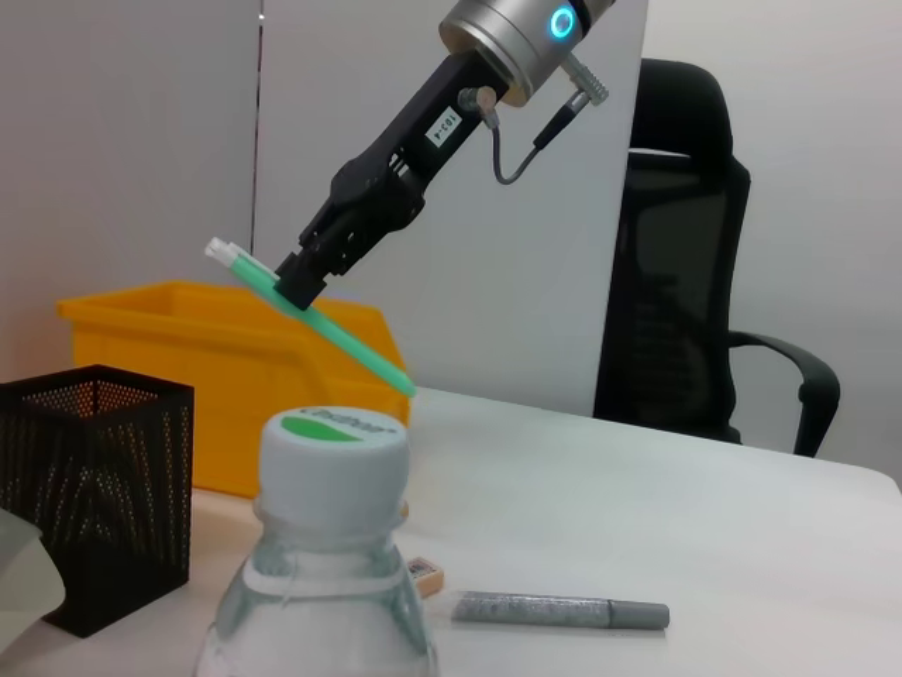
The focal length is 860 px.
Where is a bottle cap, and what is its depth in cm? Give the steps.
Location: (333, 461)
Edges: (260, 472), (408, 472)
Size in the image = 408 - 260 = 148 px
True size ≈ 3.1 cm
Distance = focal length * true size / size in the image = 860 * 3.1 / 148 = 18.0 cm
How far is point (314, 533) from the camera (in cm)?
17.6
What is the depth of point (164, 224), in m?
0.781
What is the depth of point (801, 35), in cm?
225.8
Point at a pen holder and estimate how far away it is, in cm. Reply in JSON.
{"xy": [95, 437], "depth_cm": 39.1}
